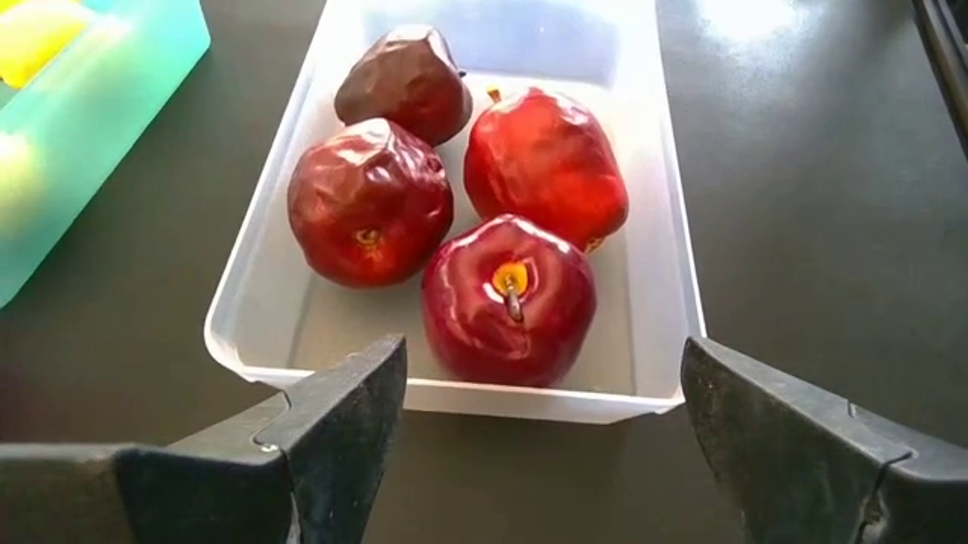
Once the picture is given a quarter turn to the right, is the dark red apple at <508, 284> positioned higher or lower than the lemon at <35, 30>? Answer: Lower.
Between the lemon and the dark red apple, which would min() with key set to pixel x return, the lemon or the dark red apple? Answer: The lemon.
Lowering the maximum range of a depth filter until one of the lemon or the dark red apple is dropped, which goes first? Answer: The lemon.
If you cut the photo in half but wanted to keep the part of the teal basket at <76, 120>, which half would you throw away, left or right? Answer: Right.
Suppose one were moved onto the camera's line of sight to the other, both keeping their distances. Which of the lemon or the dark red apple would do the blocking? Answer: The dark red apple.
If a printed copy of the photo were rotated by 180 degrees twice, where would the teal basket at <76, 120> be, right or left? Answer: Left.
